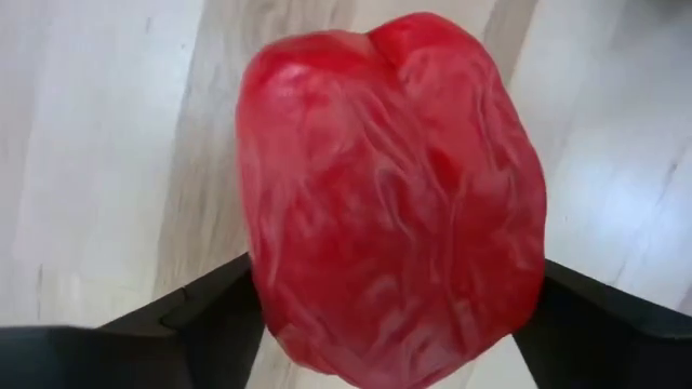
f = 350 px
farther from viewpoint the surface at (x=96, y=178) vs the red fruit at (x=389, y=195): surface at (x=96, y=178)
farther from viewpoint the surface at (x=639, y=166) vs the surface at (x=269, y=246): surface at (x=639, y=166)
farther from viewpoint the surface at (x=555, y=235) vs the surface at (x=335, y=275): surface at (x=555, y=235)
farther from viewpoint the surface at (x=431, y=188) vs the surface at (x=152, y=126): surface at (x=152, y=126)
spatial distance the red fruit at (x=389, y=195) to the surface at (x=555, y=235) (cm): 9.9
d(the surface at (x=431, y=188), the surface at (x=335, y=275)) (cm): 2.6
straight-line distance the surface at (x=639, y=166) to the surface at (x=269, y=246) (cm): 14.1
